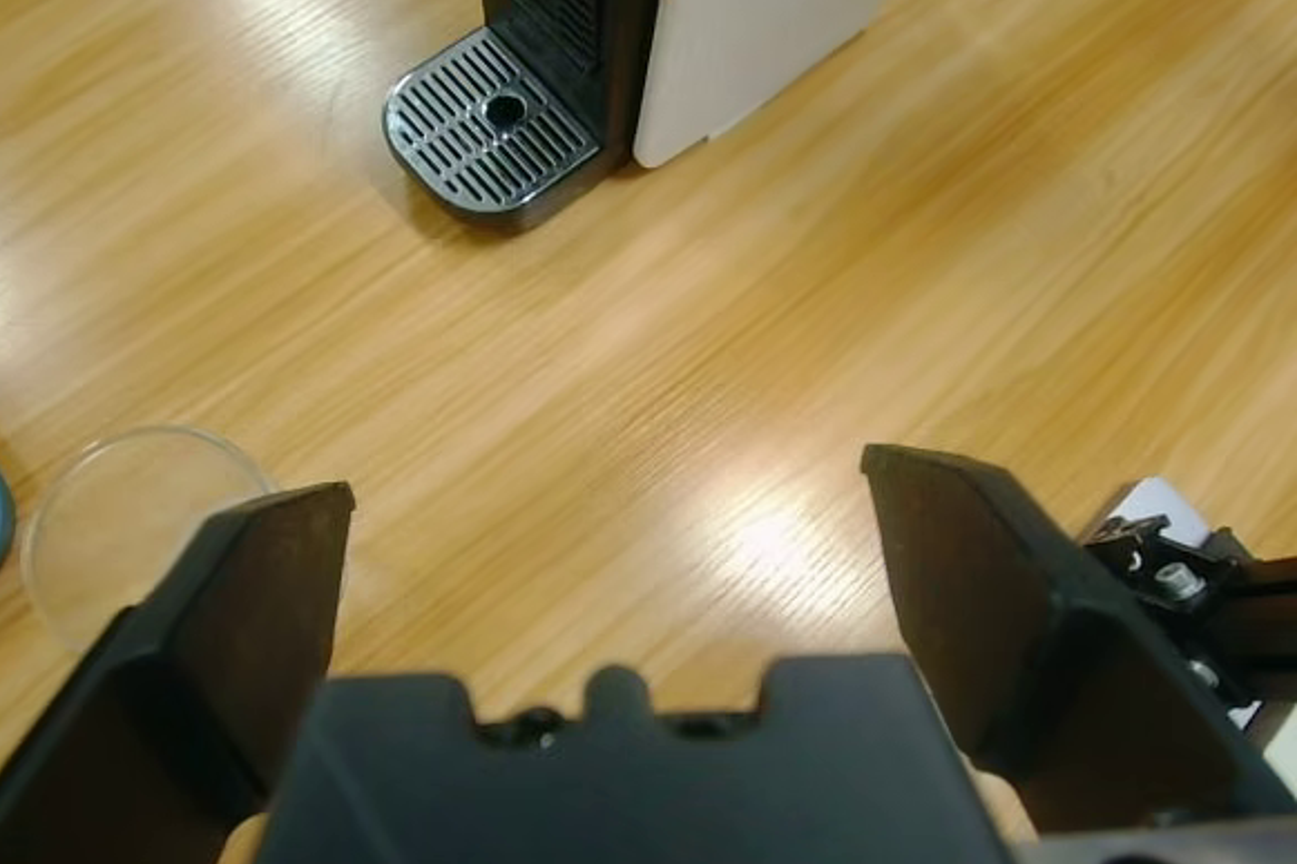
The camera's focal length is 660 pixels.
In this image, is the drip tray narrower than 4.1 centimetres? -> Nope.
